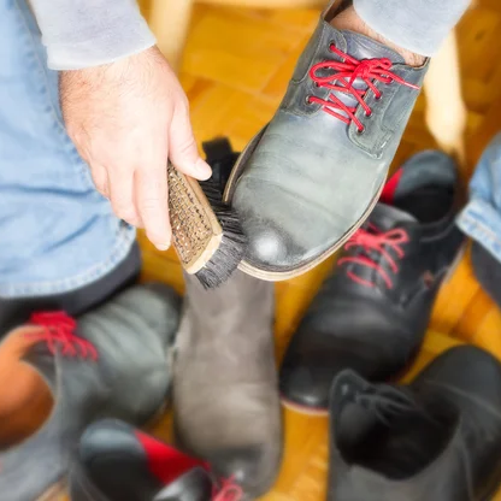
**Question:** how wide is the shoe brush, more than 30 mm?
A: No B: Yes
**Answer:** B

**Question:** Can I get the width of the black boot with red lace @ [379, 288]?
A: 100 mm B: 209 mm
**Answer:** A

**Question:** Estimate the camera's range to the black boot with red lace @ [379, 288].
A: 1503 mm B: 1025 mm
**Answer:** B

